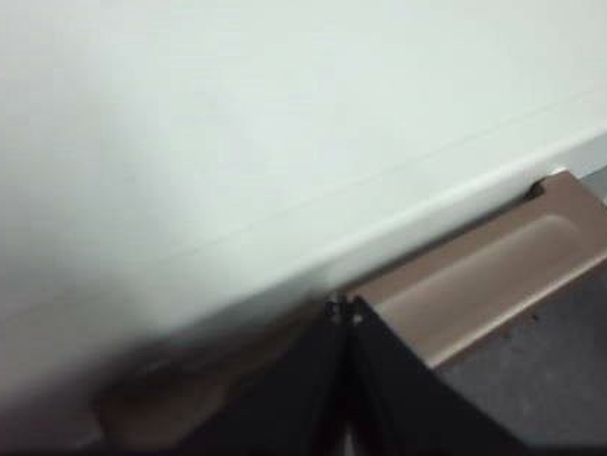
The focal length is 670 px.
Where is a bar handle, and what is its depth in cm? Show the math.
Position in the image: (497, 268)
Edge pixels: (475, 229), (524, 311)
Size in the image = sqrt((524 - 475)**2 + (311 - 229)**2) = 96 px
True size ~ 2.3 cm
Distance from the camera = focal length * true size / size in the image = 670 * 2.3 / 96 = 16.1 cm
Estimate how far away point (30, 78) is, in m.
0.151
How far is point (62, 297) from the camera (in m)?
0.123
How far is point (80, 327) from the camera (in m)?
0.121
